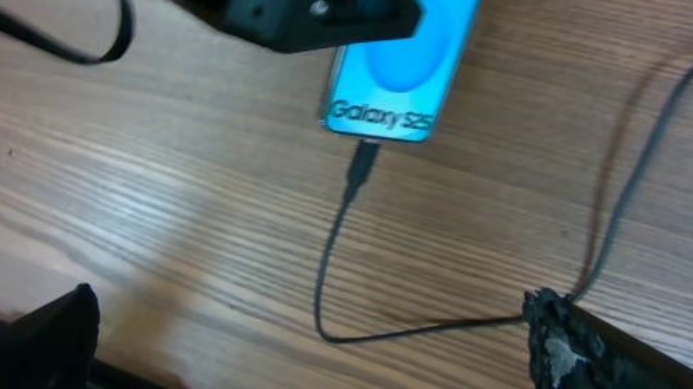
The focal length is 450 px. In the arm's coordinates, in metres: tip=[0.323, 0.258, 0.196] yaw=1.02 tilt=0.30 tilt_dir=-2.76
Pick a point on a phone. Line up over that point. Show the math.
Phone: pixel (391, 75)
Where the gripper would land: (394, 127)
Error right in the image ≈ 0.003 m
Error up in the image ≈ 0.038 m
Image right, in the arm's axes = (cos(yaw), sin(yaw)) = (cos(1.02), sin(1.02)) = (0.523, 0.852)
Image up, in the arm's axes = (-sin(yaw), cos(yaw)) = (-0.852, 0.523)
Move = error right × image right + error up × image up = 0.003 × (0.523, 0.852) + 0.038 × (-0.852, 0.523) = (-0.031, 0.022) m
New position = tip + move = (0.323, 0.258) + (-0.031, 0.022) = (0.292, 0.280) m
Length of the move = √((-0.031)² + 0.022²) = 0.038 m
Lined up already (within 0.02 m)? 0.038 ≥ 0.02, so no
